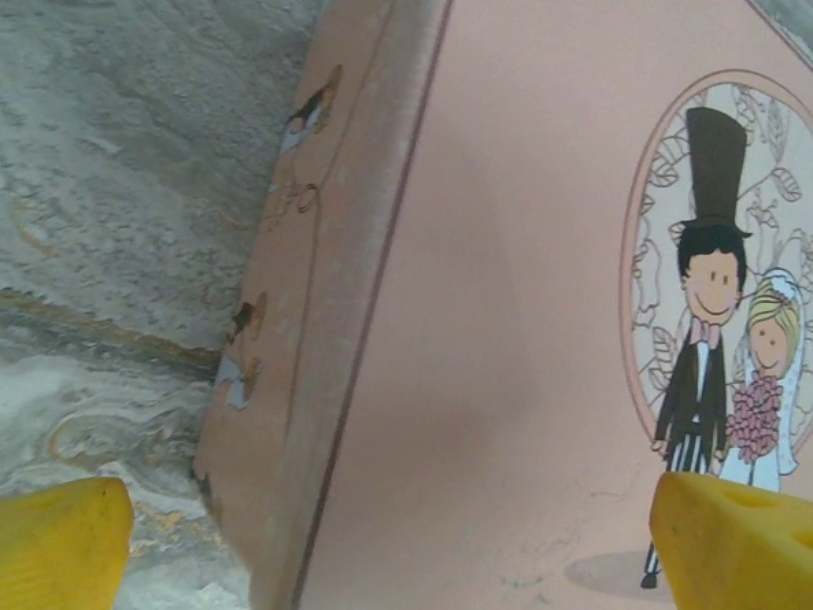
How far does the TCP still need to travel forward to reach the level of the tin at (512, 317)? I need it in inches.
0.9 inches
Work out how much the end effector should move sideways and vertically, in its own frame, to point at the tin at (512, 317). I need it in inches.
1.0 inches to the right, 0.9 inches up
